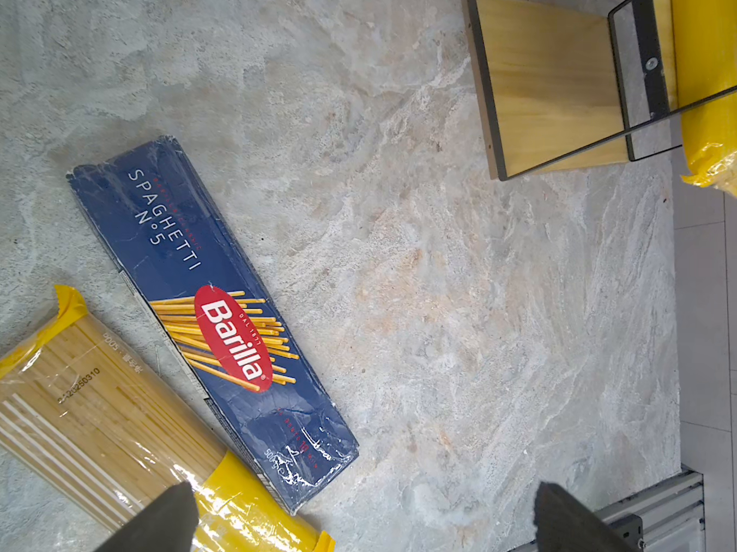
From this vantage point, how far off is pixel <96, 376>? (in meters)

Depth: 0.231 m.

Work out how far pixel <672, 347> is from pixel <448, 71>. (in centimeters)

My estimate is 61.1 cm.

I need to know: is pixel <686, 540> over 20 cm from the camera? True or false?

true

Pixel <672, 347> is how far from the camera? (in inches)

Roughly 25.6 in from the viewpoint.

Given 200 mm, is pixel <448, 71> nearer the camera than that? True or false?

false

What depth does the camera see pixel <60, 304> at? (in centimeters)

About 22.7 cm.

